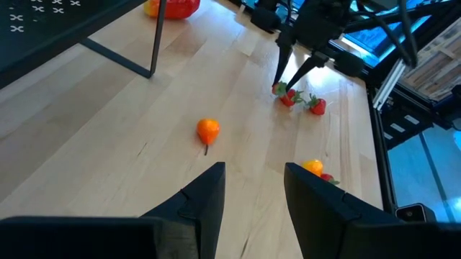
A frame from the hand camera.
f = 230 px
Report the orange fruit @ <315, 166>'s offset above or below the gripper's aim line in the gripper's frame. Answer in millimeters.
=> down: 117
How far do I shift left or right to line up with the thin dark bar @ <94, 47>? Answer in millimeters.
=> left: 223
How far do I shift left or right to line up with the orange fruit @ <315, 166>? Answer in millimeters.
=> right: 117
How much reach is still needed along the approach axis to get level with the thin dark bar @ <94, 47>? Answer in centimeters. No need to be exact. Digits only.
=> 28
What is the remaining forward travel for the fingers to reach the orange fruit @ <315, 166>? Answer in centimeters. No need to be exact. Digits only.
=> 22
